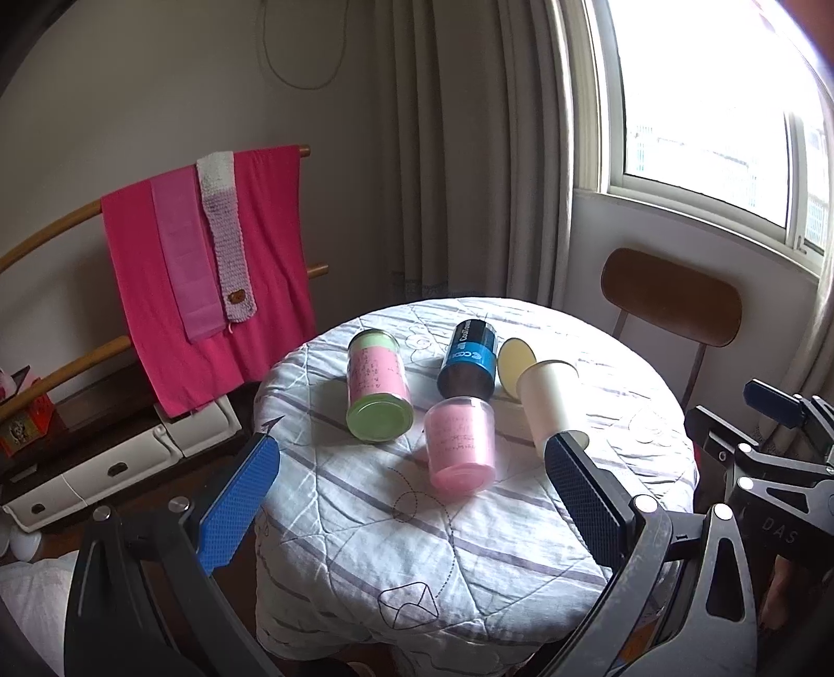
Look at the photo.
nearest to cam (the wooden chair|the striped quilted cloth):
the striped quilted cloth
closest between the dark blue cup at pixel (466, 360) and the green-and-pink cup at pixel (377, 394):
the green-and-pink cup
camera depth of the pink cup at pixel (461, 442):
10 in
